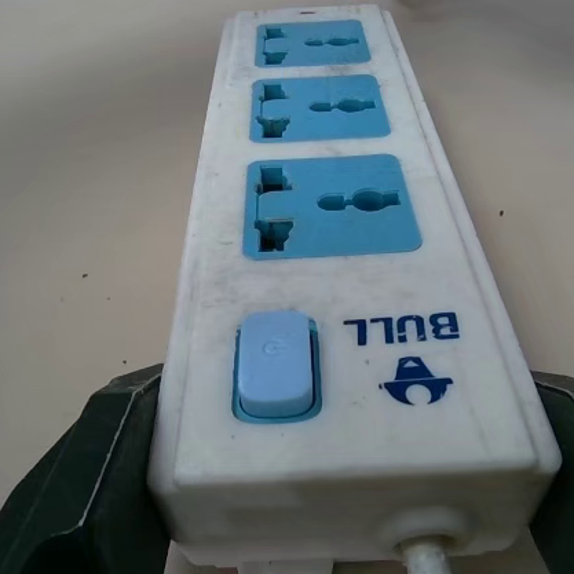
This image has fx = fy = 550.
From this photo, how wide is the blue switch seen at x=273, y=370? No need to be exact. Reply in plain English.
roughly 10 mm

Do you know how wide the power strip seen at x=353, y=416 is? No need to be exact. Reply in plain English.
Approximately 57 mm.

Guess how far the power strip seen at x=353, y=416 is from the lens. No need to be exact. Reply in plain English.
Approximately 73 mm.

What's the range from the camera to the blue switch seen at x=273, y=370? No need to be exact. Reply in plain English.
It's 75 mm away.

